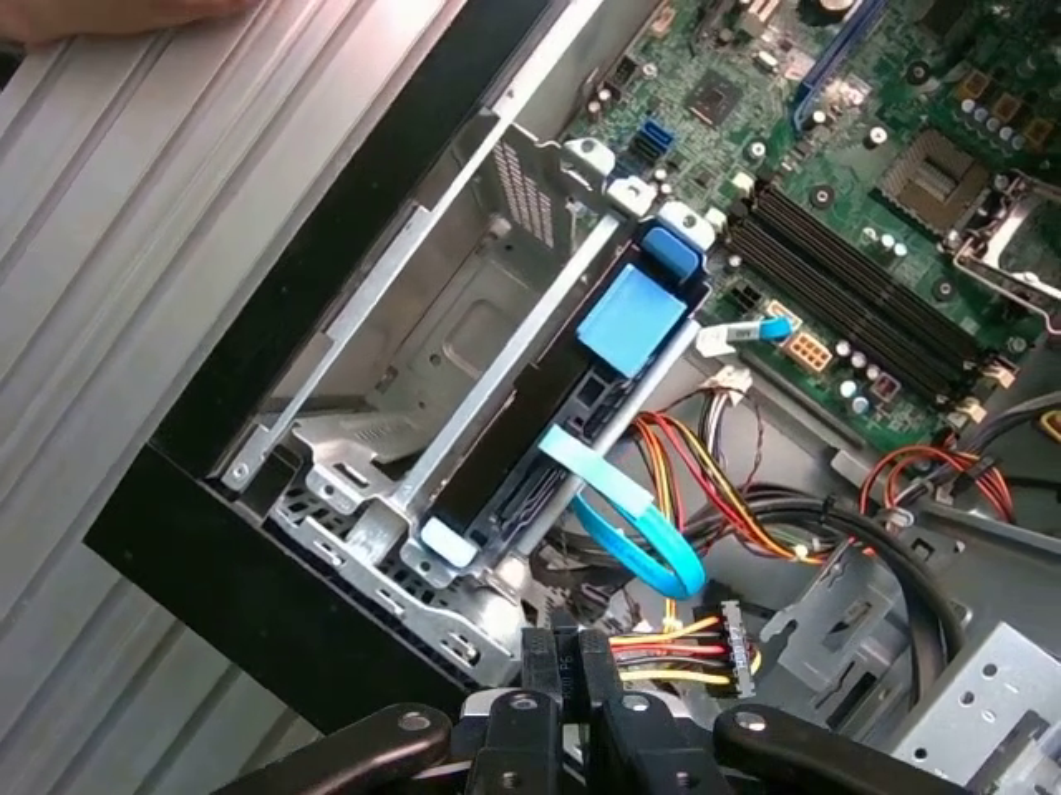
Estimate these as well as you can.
**Question:** Grasp planning: width of the small chip at pixel (717,95)?
(A) 2.7 inches
(B) 4.9 inches
(C) 1.5 inches
(D) 0.8 inches
**Answer:** D

